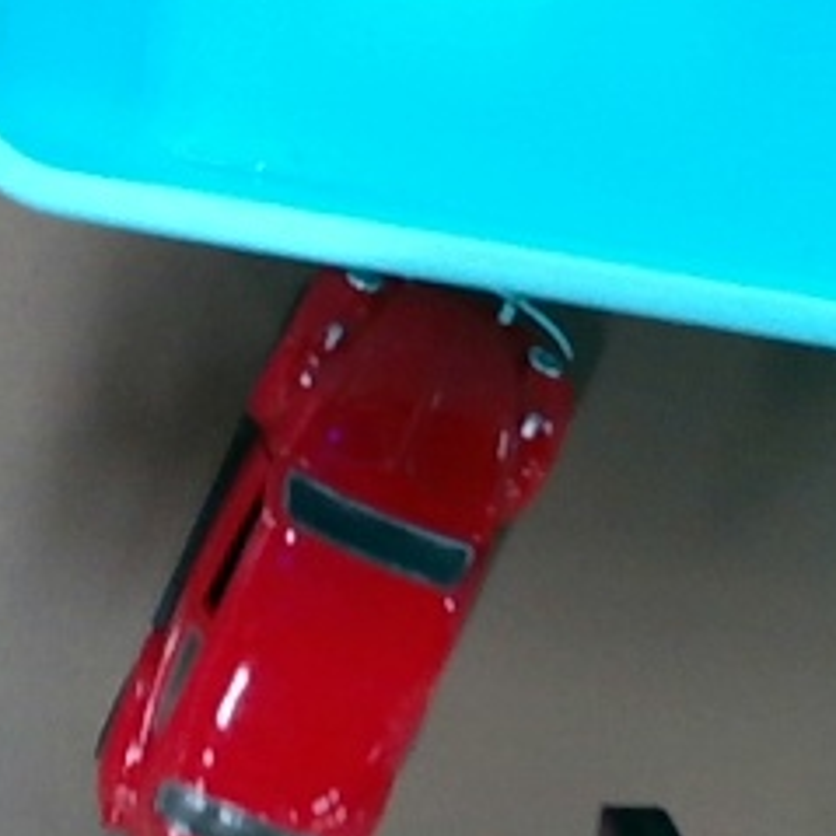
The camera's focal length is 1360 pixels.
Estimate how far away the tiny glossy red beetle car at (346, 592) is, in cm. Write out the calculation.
True size ≈ 4.5 cm
Edge pixels: (201, 522), (456, 645)
Size in pixels = √((456 − 201)² + (645 − 522)²) = 283 px
Depth = focal length × true size / size in pixels = 1360 × 4.5 / 283 = 21.6 cm
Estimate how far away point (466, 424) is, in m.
0.21
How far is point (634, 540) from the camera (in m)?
0.24
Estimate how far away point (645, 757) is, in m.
0.24
